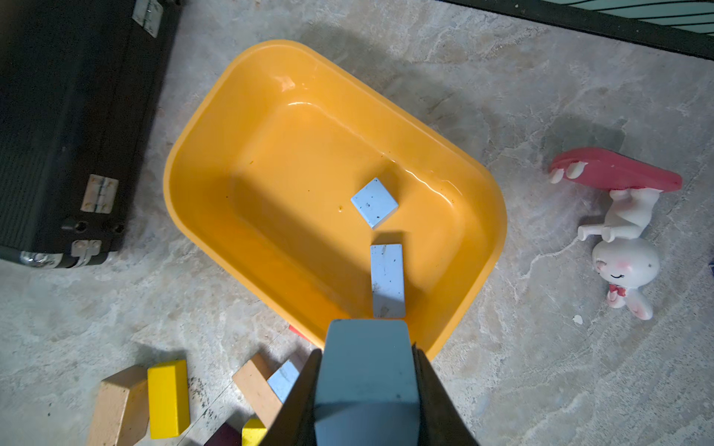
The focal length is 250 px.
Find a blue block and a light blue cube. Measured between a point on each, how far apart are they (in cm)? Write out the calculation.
Blue block: at (385, 254), depth ≈ 21.8 cm
Light blue cube: at (375, 205), depth ≈ 20.6 cm
Difference across the image ≈ 4.0 cm
Depth difference = 21.8 - 20.6 = 1.2 cm
Distance = sqrt(difference across the image^2 + depth difference^2) = sqrt(4.0^2 + 1.2^2) = 4.2 cm
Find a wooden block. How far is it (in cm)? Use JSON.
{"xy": [120, 420], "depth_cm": 21.7}
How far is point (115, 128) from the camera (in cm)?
23.7
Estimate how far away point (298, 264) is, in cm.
23.7
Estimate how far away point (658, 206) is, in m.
0.222
